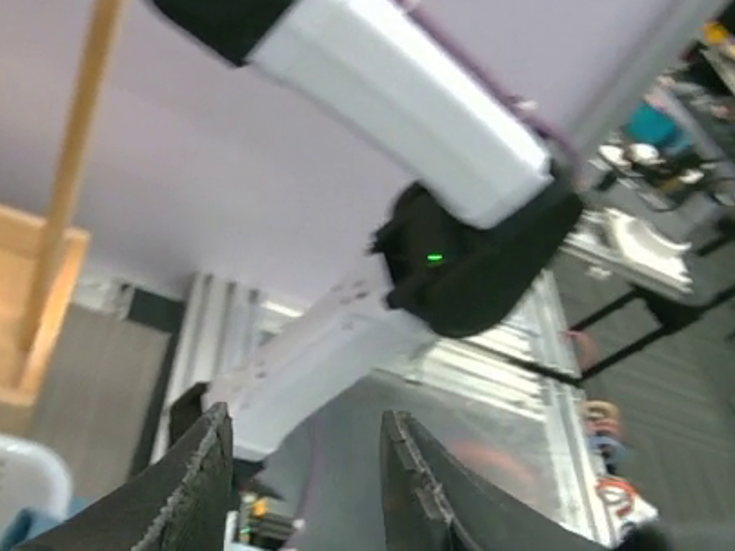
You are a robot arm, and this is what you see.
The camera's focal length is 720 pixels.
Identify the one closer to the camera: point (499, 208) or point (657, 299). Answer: point (499, 208)
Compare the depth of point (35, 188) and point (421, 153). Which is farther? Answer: point (35, 188)
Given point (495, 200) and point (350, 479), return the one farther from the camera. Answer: point (350, 479)
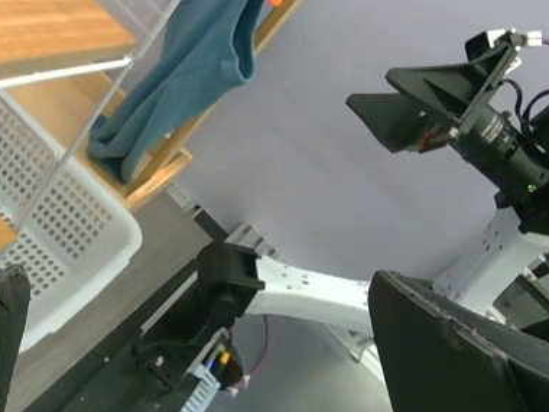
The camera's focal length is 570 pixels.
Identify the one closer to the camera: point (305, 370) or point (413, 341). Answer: point (413, 341)
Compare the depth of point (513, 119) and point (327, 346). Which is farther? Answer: point (327, 346)
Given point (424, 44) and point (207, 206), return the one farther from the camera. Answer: point (207, 206)
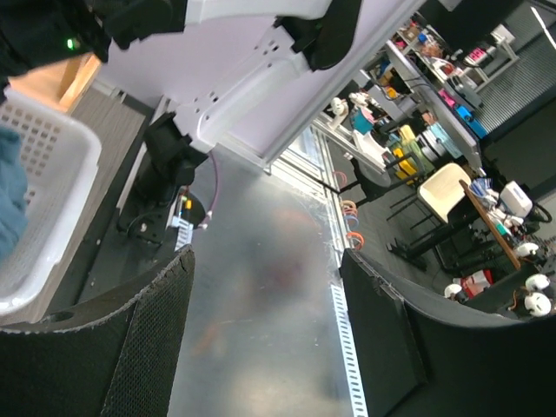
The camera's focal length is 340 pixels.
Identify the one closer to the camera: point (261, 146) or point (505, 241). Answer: point (261, 146)
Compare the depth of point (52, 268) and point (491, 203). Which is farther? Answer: point (491, 203)
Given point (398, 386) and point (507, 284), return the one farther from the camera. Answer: point (507, 284)
